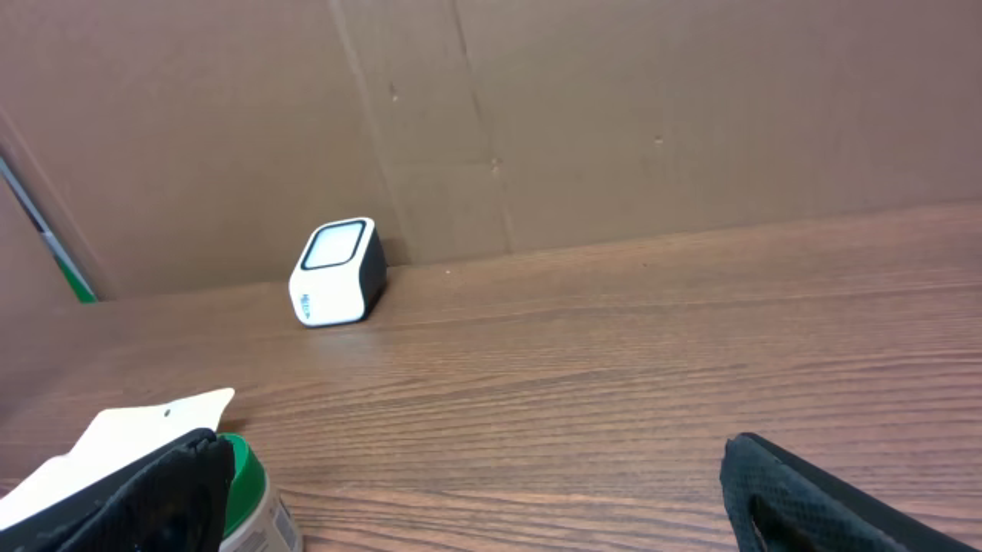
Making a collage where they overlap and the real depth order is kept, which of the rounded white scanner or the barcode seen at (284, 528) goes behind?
the rounded white scanner
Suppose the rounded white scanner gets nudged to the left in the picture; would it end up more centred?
no
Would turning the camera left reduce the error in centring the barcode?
yes
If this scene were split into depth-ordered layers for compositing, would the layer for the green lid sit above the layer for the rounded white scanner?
yes
